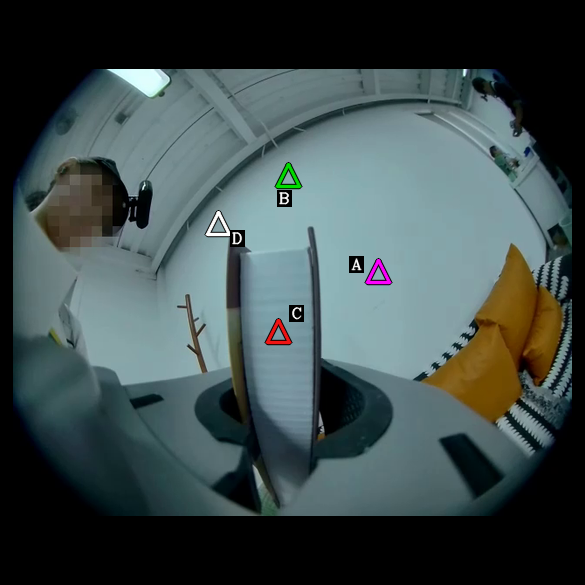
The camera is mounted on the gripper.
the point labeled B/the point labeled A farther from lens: the point labeled B
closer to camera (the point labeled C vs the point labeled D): the point labeled C
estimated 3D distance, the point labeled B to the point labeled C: 45.3 inches
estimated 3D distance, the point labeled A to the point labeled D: 48.6 inches
